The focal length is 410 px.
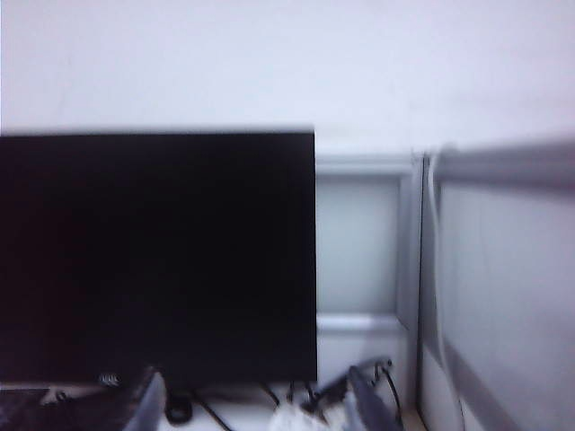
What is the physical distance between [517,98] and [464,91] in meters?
0.09

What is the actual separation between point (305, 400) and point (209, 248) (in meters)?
0.33

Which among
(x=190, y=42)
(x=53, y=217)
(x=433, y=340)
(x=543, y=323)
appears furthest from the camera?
(x=190, y=42)

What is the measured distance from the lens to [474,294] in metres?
0.51

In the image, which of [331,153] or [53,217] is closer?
[53,217]

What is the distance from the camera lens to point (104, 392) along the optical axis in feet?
1.97

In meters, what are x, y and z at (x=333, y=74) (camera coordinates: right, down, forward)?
(0.070, -0.239, 0.699)

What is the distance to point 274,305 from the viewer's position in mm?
516

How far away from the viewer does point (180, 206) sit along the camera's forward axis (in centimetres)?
50.7

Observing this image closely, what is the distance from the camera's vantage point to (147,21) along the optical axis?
0.70 meters

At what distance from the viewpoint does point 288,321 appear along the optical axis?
1.699ft

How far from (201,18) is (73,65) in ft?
0.78

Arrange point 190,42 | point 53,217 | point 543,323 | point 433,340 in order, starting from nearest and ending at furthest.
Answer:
point 543,323, point 53,217, point 433,340, point 190,42

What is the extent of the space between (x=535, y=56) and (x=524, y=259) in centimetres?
45.7

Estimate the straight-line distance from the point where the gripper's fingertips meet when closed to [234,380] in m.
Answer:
0.48

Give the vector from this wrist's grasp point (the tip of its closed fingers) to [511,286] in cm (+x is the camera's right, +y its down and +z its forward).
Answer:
(23.6, 3.8, 33.0)

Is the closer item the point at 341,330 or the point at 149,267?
the point at 149,267

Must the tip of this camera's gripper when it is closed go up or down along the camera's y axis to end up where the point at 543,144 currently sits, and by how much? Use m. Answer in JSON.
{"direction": "up", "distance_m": 0.099}

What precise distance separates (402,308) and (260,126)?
40.1cm

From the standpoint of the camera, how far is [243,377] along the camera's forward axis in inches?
20.87

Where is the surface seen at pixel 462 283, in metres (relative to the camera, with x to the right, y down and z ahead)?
(0.224, 0.092, 0.543)

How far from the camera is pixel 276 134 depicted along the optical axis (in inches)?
19.44

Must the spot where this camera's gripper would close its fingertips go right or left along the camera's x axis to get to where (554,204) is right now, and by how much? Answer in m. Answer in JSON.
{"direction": "right", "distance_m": 0.238}

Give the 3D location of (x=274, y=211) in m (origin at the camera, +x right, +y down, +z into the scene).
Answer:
(-0.023, -0.003, 0.504)

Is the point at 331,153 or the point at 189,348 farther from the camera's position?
the point at 331,153

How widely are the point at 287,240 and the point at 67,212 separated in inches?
10.86

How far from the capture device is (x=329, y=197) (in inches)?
27.82
